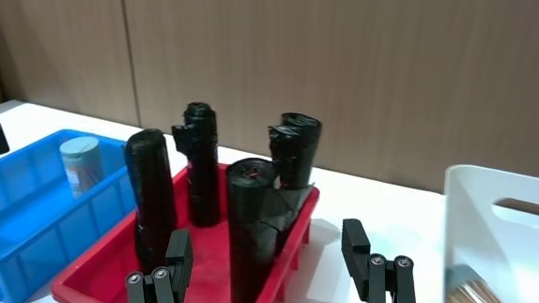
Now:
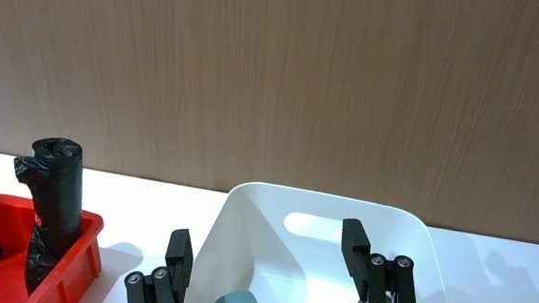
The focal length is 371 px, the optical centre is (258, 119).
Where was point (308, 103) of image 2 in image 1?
[501, 99]
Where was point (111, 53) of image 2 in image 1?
[307, 51]
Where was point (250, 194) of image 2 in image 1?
[461, 176]
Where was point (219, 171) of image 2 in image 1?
[393, 164]
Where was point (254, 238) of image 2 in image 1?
[457, 221]
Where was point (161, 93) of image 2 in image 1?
[349, 88]
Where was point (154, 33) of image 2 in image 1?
[352, 33]
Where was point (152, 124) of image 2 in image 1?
[334, 117]
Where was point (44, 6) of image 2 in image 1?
[253, 11]
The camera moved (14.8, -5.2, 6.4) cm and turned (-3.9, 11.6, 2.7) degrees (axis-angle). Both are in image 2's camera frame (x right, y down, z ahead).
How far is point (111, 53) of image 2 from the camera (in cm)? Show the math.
In image 1: (307, 51)
Lens distortion: small
Corrected for the turn = (307, 51) rotated by (3.9, -11.6, -2.7) degrees = (228, 24)
Parallax in x = 228 − 111 = 117 px
Pixels from centre = 228 − 258 = -30 px
Depth = (focal length × move right − pixels from centre × move ahead) / parallax = (371 × 14.8 − (-30) × 6.4) / 117 = (5490.8 − (-192)) / 117 = 5682.8 / 117 = 48.6 cm
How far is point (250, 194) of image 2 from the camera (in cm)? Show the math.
In image 1: (461, 176)
Lens distortion: small
Corrected for the turn = (461, 176) rotated by (3.9, -11.6, -2.7) degrees = (373, 140)
Parallax in x = 373 − 250 = 123 px
Pixels from centre = 373 − 258 = 115 px
Depth = (focal length × move right − pixels from centre × move ahead) / parallax = (371 × 14.8 − 115 × 6.4) / 123 = (5490.8 − 736) / 123 = 4754.8 / 123 = 38.7 cm
